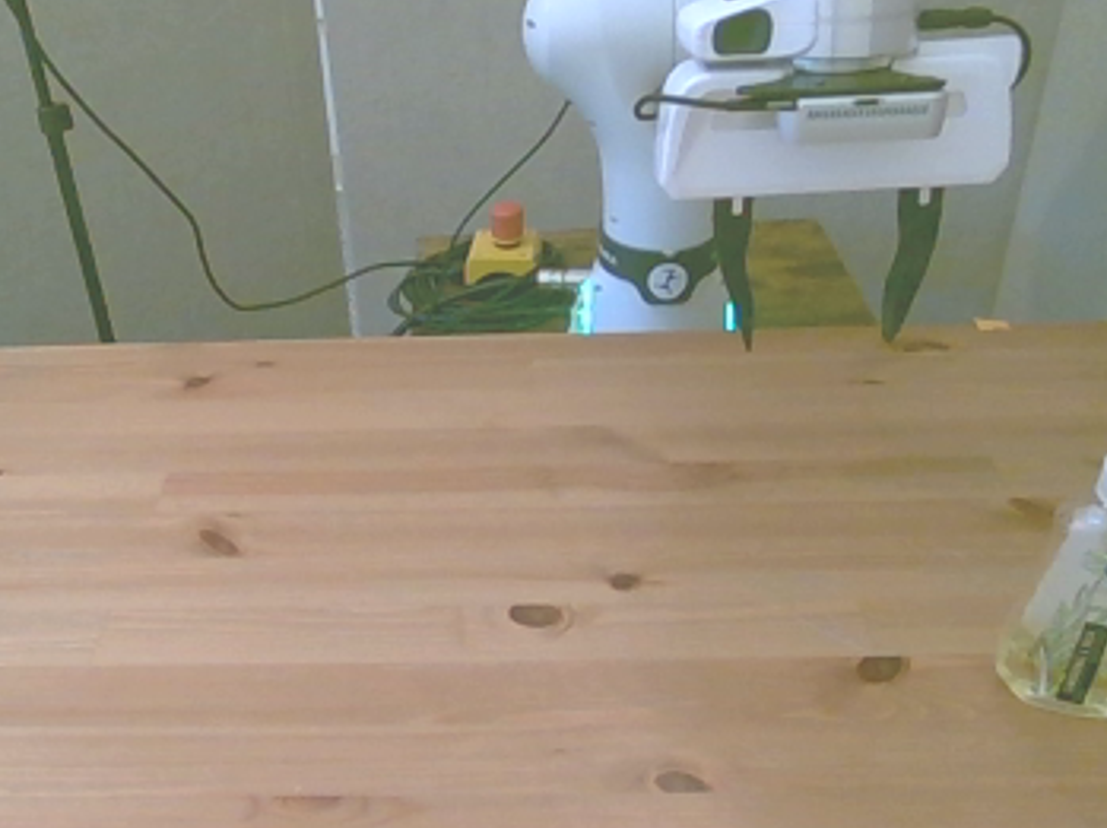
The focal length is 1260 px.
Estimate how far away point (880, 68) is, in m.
0.675
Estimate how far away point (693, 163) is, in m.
0.706
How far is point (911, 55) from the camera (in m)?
0.680
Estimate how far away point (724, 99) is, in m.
0.693
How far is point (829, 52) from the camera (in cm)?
65.6
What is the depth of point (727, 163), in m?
0.706
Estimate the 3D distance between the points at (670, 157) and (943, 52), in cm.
15.5
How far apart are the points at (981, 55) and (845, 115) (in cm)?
7.6
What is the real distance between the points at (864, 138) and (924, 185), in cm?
5.0
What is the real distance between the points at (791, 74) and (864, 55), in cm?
4.2
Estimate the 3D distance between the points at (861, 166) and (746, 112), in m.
0.072
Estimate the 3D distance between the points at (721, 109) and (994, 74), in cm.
14.7
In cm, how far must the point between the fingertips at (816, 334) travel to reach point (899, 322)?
4.8
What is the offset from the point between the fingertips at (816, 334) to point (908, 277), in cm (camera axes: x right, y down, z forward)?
4.6, -3.2, -2.9
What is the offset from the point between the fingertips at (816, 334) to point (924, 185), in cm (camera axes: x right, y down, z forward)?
4.7, -8.1, -5.3
